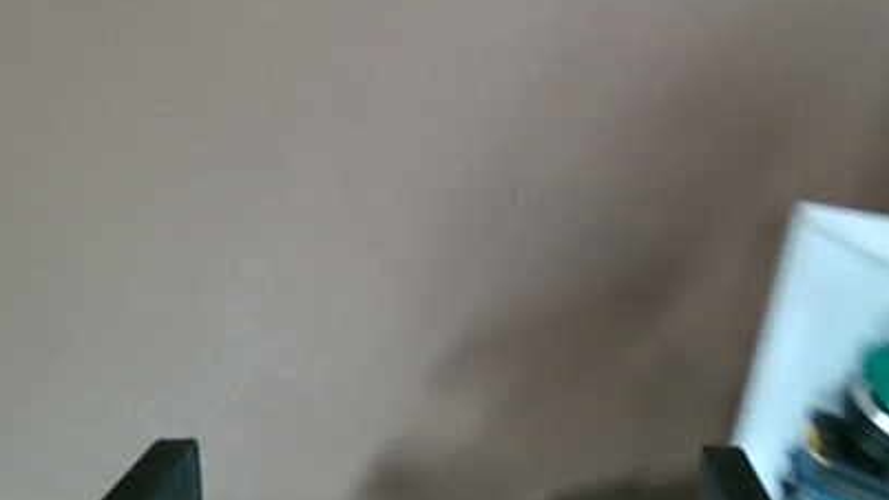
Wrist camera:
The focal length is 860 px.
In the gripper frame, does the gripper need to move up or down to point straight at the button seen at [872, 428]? down
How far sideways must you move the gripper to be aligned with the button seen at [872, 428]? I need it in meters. 0.143 m to the right
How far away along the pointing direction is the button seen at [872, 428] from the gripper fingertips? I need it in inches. around 5.5 in
